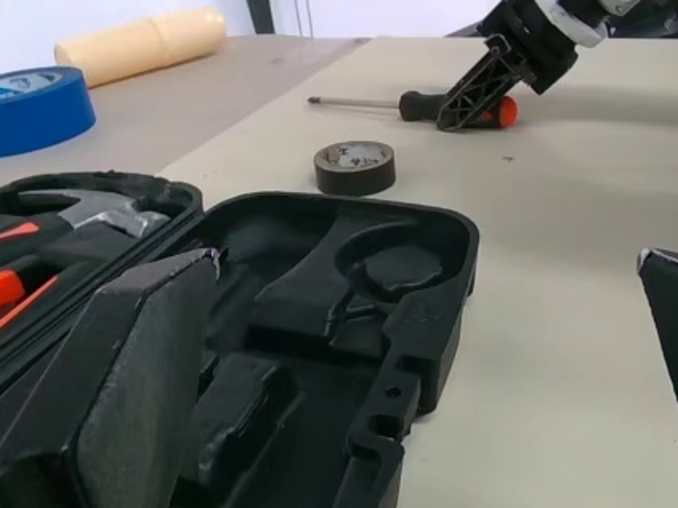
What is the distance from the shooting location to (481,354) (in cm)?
23.7

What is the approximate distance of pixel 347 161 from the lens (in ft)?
1.256

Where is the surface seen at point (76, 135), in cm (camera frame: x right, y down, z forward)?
(-21.9, -9.9, 53.8)

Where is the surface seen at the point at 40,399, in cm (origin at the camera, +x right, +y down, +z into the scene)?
(-2.9, 1.4, 6.4)

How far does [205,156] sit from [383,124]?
130mm

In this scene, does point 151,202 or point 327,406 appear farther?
point 151,202

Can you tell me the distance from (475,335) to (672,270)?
0.161 metres

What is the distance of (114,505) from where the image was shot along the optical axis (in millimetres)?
67

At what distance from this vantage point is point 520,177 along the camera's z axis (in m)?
0.362

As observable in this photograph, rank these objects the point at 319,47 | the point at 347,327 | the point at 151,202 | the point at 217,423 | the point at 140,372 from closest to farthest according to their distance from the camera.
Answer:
the point at 140,372 < the point at 217,423 < the point at 347,327 < the point at 151,202 < the point at 319,47

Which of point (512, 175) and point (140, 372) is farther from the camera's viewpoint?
point (512, 175)

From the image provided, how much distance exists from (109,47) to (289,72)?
0.187m

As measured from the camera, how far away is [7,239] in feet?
1.026

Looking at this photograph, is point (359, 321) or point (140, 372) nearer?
point (140, 372)

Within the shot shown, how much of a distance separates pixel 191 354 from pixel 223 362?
134 millimetres

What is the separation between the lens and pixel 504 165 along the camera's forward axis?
1.239 feet

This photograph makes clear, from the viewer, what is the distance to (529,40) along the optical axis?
39.2cm

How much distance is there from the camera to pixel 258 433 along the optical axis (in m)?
0.204

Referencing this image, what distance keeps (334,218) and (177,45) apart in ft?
1.558

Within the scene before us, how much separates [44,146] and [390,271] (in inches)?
14.72

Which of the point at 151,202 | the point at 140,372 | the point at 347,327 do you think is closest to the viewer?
the point at 140,372

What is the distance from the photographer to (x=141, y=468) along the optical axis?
0.239 ft

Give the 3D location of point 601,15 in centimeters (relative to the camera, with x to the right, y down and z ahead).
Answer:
(16.3, -14.9, 37.8)
